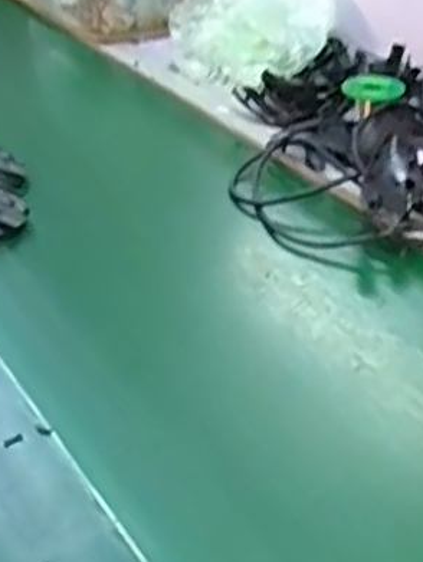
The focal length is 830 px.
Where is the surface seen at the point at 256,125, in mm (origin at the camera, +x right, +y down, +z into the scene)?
(58, -195, 1082)

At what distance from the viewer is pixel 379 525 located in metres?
0.829

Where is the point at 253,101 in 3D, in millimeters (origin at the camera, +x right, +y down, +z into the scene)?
(54, -223, 1074)

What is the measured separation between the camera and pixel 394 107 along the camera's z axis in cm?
95.0

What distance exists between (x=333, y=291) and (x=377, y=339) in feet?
0.252

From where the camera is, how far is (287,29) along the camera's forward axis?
45.85 inches

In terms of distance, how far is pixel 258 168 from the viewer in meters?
0.940

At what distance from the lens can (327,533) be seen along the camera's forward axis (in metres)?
0.834

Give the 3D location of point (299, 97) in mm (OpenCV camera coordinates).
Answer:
(108, -220, 1031)

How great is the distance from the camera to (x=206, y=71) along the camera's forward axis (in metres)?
1.212

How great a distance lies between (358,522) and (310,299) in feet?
0.862

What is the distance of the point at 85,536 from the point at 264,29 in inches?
33.21

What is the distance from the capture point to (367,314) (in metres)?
0.710

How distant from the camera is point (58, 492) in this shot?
525 millimetres

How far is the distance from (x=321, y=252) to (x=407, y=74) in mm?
308

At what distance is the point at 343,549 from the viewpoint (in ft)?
2.740

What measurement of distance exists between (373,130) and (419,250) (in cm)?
18.2

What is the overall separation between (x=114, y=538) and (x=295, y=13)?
0.858 meters
